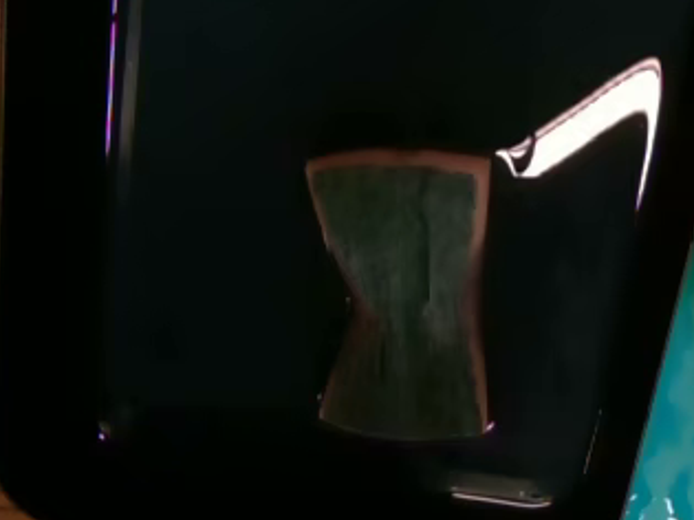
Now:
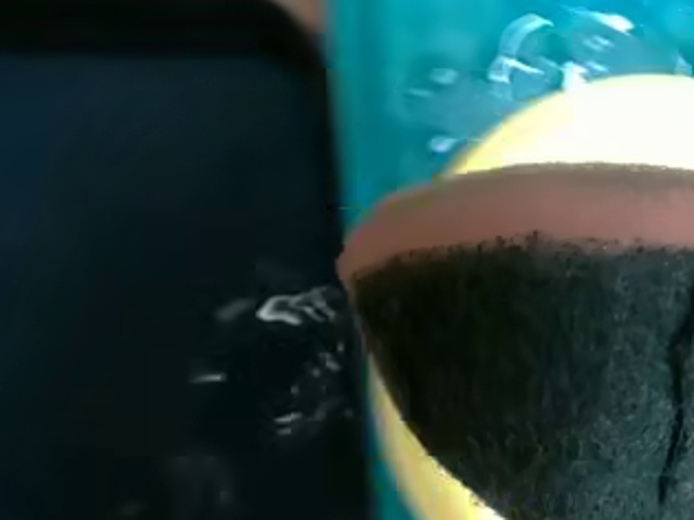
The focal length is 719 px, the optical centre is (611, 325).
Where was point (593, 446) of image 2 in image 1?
moved
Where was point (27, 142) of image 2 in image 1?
out of view
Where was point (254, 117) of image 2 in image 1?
out of view
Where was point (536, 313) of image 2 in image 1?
moved
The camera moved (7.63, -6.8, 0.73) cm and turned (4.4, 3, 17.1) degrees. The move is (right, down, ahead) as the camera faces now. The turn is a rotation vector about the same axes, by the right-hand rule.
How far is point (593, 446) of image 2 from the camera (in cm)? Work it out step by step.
Match in image 1: it moved, so can't triangulate
Estimated depth: about 7.2 cm
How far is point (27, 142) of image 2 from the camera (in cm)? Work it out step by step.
Match in image 1: out of view, so can't triangulate
Estimated depth: about 20.6 cm
